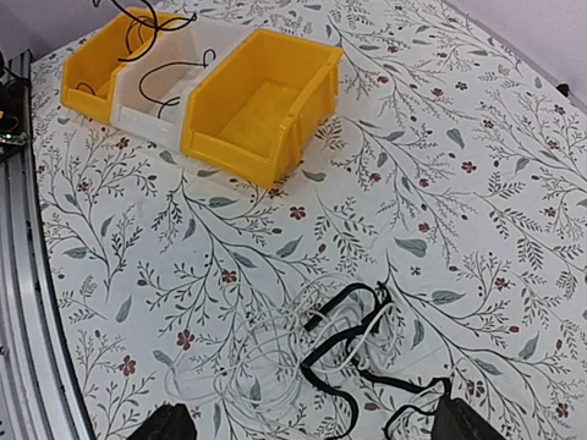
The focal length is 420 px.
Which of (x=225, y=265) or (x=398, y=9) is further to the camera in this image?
(x=398, y=9)

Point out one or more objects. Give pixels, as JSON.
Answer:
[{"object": "black cable", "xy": [367, 370]}, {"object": "pale cable", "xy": [239, 351]}]

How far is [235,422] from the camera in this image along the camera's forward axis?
0.326m

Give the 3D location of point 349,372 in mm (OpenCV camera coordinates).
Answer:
(47, 131, 341)

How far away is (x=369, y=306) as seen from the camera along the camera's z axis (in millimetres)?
370

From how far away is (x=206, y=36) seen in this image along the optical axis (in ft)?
1.720

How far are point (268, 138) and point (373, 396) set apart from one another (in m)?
0.305

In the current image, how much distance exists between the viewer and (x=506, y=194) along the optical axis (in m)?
0.418

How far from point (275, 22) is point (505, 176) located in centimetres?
42.7

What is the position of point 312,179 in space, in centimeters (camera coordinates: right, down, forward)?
(2.0, -4.4, 44.9)

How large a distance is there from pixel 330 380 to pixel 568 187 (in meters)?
0.347

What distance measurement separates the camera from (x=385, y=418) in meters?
0.317

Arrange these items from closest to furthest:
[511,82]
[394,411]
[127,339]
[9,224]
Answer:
1. [394,411]
2. [127,339]
3. [9,224]
4. [511,82]

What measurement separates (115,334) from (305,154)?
280mm

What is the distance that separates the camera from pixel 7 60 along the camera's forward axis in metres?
0.677

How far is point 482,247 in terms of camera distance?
0.389 m

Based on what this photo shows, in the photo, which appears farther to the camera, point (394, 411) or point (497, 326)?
point (497, 326)

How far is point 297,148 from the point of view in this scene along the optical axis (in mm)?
432
